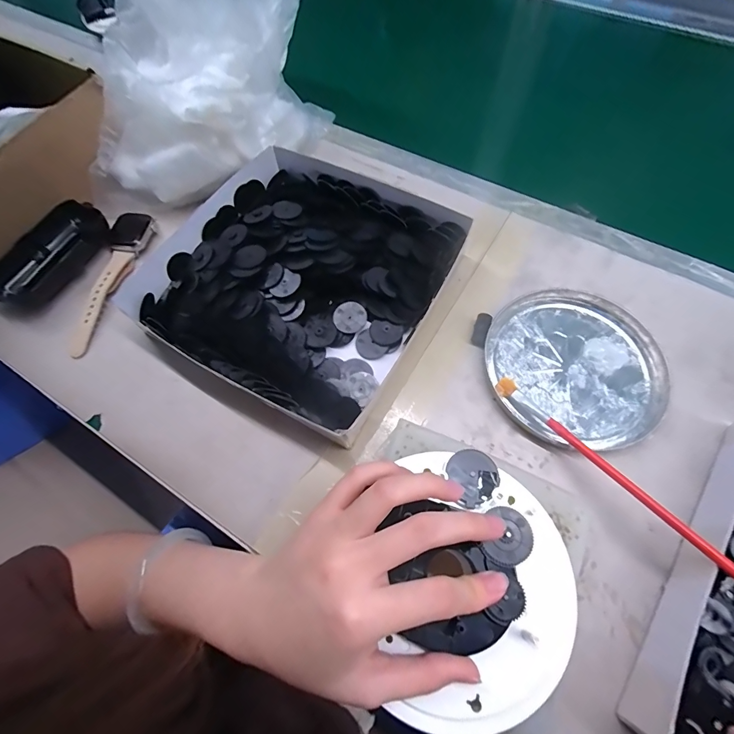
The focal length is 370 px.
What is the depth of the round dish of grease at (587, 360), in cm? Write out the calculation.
Endpoints: (486, 369), (668, 370)
Real size ≈ 13.9 cm
Size in the image = √((668 − 486)² + (370 − 369)²) = 182 px
Depth = focal length × real size / size in the image = 370 × 13.9 / 182 = 28.3 cm
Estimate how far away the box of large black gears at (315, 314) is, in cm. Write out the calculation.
Endpoints: (193, 214), (422, 351)
Real size ≈ 22.2 cm
Size in the image = √((422 − 193)² + (351 − 214)²) = 267 px
Depth = focal length × real size / size in the image = 370 × 22.2 / 267 = 30.8 cm
